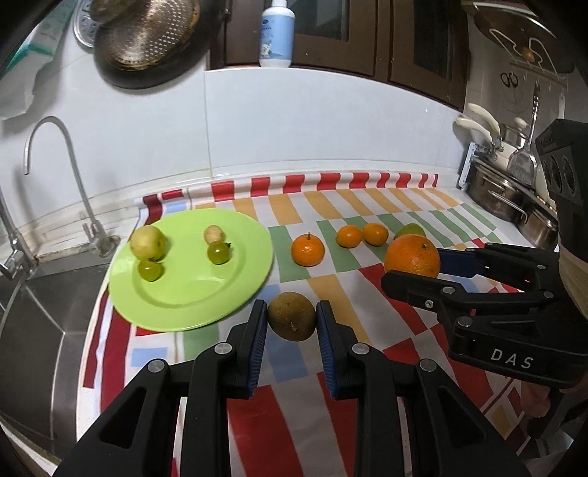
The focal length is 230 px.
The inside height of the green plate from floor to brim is 0.015 meters.
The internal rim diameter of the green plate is 0.196 meters.
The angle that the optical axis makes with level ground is 37°.
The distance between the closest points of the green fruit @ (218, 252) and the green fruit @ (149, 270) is 0.061 meters.
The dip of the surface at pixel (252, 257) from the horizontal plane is 18°.
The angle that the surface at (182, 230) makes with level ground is 18°.
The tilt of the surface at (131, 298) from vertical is 71°.
